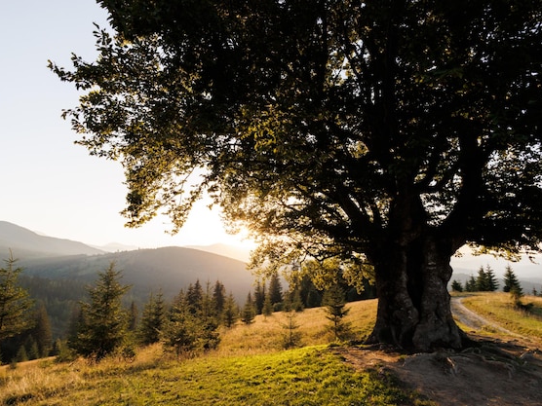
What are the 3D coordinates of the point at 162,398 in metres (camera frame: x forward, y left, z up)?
(9.56, 3.62, -6.54)

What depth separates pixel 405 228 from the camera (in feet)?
41.7

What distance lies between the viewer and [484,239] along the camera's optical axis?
44.3ft

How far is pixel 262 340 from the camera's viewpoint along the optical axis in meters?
30.6

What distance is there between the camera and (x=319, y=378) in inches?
380

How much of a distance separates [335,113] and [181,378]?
12.2m

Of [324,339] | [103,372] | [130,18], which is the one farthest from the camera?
[324,339]

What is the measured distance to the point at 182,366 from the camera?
561 inches

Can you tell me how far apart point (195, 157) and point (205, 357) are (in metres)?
12.0

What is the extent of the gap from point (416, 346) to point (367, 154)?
8.10 metres

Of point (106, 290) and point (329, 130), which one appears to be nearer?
point (329, 130)

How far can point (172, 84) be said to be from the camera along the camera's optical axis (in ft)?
29.8

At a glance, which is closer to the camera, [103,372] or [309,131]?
[309,131]

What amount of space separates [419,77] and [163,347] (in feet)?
72.8

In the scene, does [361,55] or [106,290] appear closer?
[361,55]

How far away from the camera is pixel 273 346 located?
27.2 meters

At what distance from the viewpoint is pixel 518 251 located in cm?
1481

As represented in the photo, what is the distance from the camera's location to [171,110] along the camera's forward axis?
8599 millimetres

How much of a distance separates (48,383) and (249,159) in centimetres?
1249

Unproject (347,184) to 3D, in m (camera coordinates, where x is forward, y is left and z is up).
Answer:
(12.35, -3.32, 0.81)

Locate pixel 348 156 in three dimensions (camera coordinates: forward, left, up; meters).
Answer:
(11.04, -3.01, 1.82)

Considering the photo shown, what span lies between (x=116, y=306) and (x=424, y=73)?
88.2 ft

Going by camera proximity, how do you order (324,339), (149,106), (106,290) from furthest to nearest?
(324,339), (106,290), (149,106)
